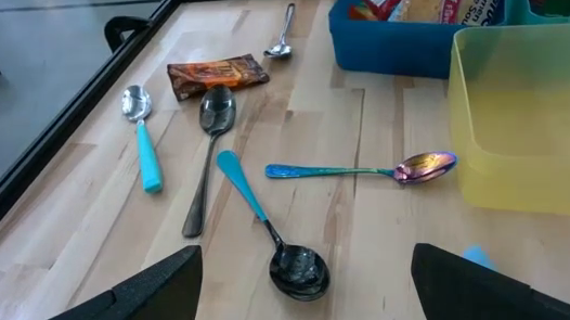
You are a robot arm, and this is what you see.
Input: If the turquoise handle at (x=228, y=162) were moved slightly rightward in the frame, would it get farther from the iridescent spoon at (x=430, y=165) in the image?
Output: No
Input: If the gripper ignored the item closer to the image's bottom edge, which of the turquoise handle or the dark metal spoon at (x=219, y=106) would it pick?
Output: The dark metal spoon
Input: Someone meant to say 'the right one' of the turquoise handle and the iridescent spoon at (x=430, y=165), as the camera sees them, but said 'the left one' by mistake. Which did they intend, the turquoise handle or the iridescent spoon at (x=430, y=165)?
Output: The iridescent spoon
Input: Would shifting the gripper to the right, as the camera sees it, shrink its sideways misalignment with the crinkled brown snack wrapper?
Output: No
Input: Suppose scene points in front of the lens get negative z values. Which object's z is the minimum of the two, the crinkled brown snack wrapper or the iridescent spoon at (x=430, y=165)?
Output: The crinkled brown snack wrapper
